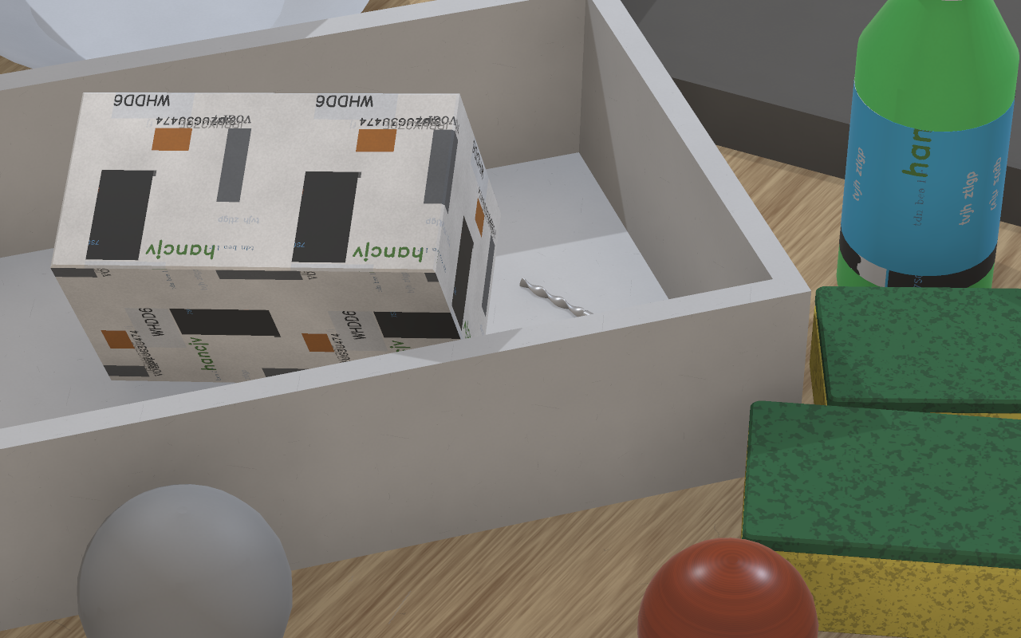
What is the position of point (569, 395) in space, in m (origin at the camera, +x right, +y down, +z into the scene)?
(0.019, 0.025, 1.357)

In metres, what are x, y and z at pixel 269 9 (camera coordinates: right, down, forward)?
(-0.094, -0.121, 1.617)

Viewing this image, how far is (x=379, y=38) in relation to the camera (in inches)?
58.49

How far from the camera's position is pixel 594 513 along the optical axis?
1.389 metres

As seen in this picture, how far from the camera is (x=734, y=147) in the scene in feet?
5.106

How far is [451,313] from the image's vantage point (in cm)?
135.3

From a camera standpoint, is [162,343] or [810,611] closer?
[810,611]

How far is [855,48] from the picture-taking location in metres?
1.607

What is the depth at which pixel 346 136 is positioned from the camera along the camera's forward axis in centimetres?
135.9

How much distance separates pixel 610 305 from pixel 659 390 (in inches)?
4.34

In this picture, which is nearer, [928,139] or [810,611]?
[810,611]

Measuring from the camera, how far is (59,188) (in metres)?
1.478

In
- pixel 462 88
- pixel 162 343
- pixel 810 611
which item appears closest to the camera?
pixel 810 611

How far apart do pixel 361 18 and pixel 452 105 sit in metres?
0.138

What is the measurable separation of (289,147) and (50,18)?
27.5 cm

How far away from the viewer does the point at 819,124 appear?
1.534 meters

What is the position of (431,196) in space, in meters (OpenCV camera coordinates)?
(-0.026, -0.040, 1.342)

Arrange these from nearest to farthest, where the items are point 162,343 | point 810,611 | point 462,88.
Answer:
point 810,611
point 162,343
point 462,88

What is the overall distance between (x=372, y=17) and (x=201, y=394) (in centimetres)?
22.2

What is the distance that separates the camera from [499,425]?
135.5cm

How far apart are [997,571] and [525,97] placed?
0.980ft

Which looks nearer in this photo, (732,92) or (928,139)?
(928,139)

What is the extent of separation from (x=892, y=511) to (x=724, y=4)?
352mm
